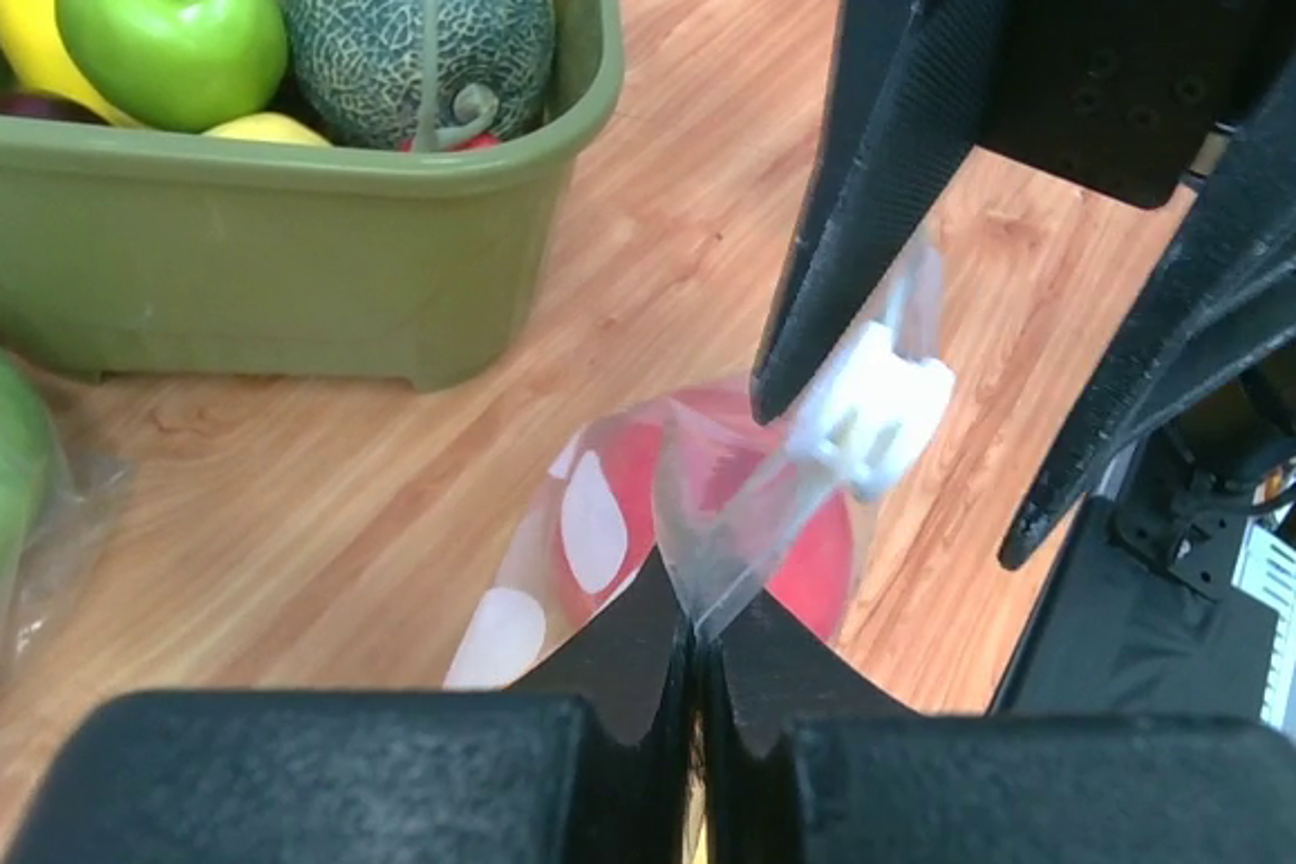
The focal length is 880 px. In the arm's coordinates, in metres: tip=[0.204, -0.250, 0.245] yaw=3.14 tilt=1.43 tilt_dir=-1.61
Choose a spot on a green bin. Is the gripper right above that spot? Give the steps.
Green bin: at (135, 251)
Where the gripper would land: (571, 786)
Error right in the picture ≈ -0.164 m
Error up in the picture ≈ 0.135 m
Picture right, in the arm's axes = (cos(yaw), sin(yaw)) = (cos(3.14), sin(3.14)) = (-1.000, 0.002)
Picture up, in the arm's axes = (-sin(yaw), cos(yaw)) = (-0.002, -1.000)
Move = error right · picture right + error up · picture up = -0.164 · (-1.000, 0.002) + 0.135 · (-0.002, -1.000) = (0.164, -0.135) m
New position = tip + move = (0.204, -0.250) + (0.164, -0.135) = (0.368, -0.385) m
Length of the move = √(0.164² + (-0.135)²) = 0.212 m
Lined up (within 0.02 m)? 0.212 ≥ 0.02, so no
